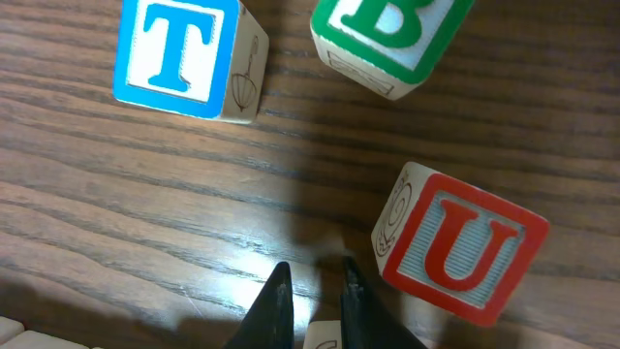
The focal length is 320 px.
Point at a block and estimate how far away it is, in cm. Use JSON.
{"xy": [457, 238], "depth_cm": 7.4}
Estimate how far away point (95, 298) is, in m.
0.124
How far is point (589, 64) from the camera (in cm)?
9.4
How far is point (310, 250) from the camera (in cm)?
11.1
